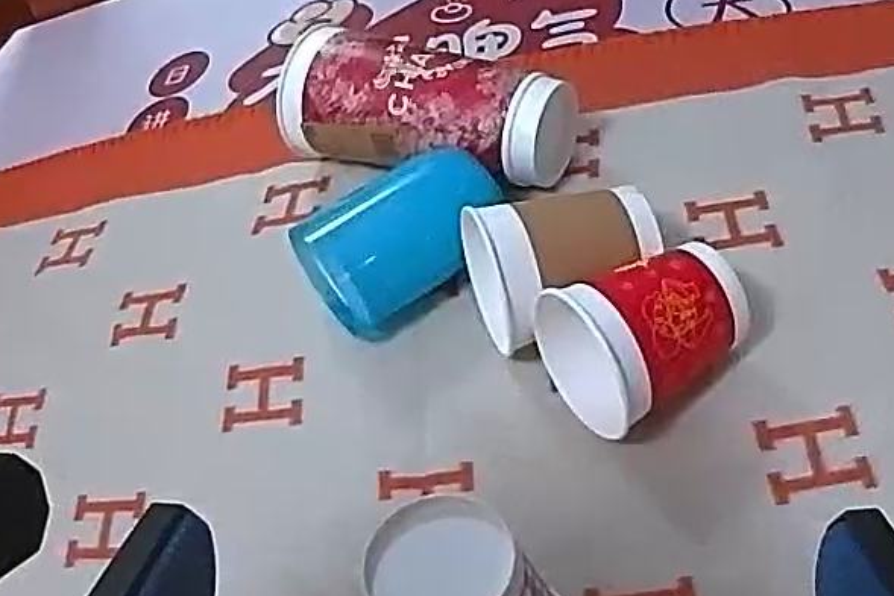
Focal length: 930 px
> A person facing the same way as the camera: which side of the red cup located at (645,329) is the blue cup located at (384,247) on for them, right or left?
left
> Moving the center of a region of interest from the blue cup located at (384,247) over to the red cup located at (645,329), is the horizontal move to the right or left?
right
